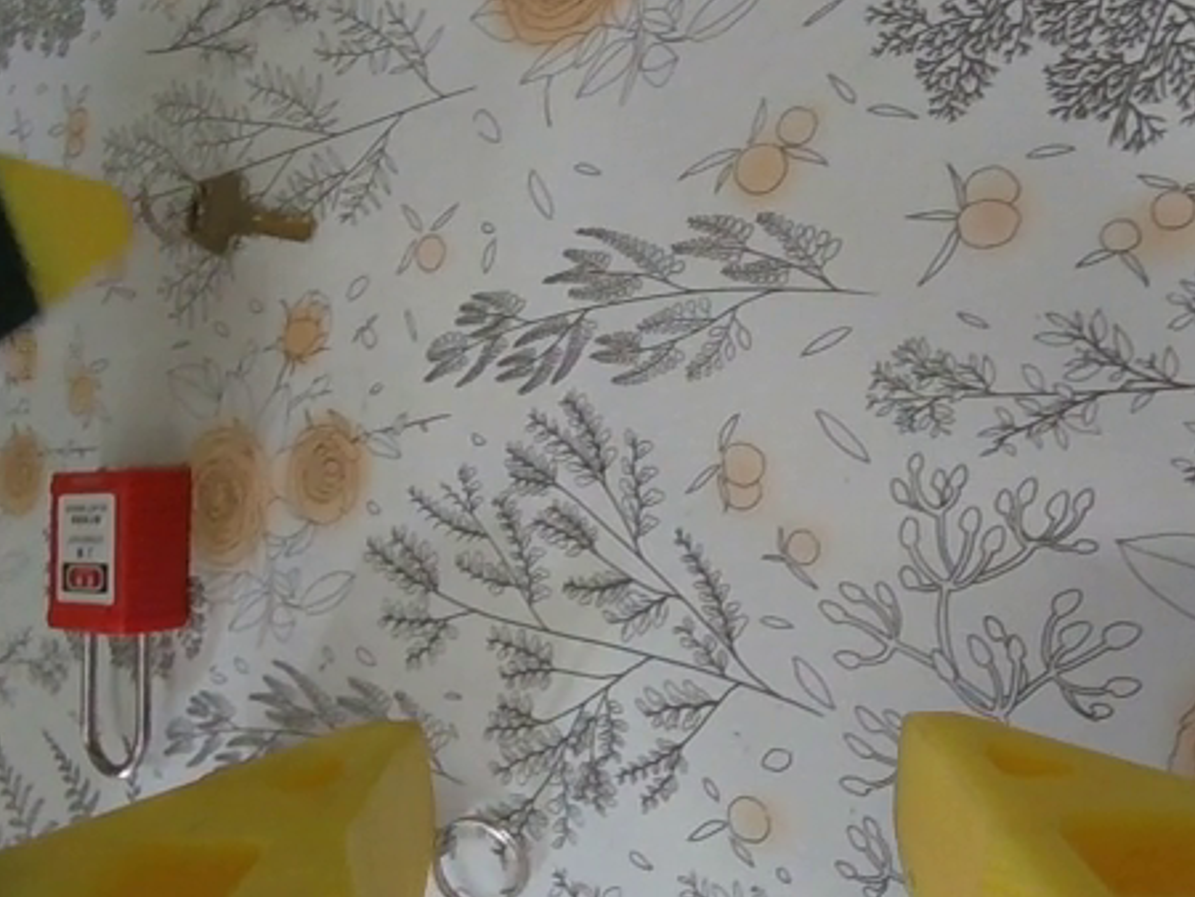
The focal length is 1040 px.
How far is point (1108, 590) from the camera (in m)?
0.173
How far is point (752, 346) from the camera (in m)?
0.210
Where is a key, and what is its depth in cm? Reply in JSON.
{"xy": [221, 213], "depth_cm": 29.9}
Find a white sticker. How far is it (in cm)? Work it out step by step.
Pixel: (86, 516)
Opposite edges: (86, 494), (86, 603)
Apparent size = 603 − 494 = 109 px
Actual size ≈ 3.0 cm
Distance from the camera = focal length × actual size / apparent size = 1040 × 3.0 / 109 = 28.6 cm
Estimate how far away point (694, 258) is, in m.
0.218
